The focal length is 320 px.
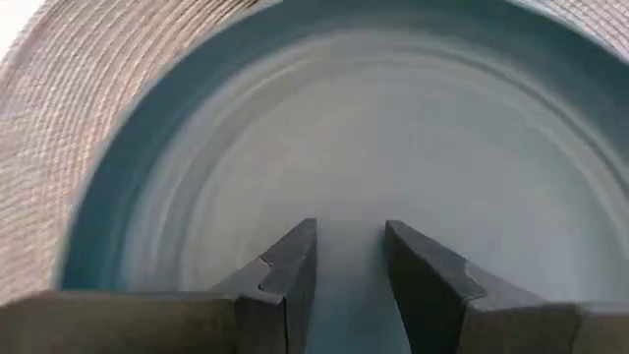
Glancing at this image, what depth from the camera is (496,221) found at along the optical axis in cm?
11.7

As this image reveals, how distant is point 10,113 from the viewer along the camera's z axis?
0.12 m

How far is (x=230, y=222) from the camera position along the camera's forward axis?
114 millimetres

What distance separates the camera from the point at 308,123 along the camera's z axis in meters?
0.12

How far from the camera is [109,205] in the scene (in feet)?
0.35

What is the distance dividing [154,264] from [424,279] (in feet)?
0.29

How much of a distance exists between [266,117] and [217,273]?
0.06 m

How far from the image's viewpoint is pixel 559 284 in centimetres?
11.2

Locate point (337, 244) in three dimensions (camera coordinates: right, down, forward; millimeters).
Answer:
(7, 22, 112)

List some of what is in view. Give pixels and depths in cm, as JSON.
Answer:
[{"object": "plate", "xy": [197, 147], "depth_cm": 11.9}]

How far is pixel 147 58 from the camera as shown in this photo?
0.13 meters

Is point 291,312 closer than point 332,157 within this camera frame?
Yes

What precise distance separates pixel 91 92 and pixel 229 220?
0.08 metres

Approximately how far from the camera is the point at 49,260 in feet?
0.35

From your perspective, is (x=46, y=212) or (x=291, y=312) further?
(x=46, y=212)

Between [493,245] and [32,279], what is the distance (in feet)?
0.53

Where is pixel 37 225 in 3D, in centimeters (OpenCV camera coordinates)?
(-9.9, 1.6, 11.2)
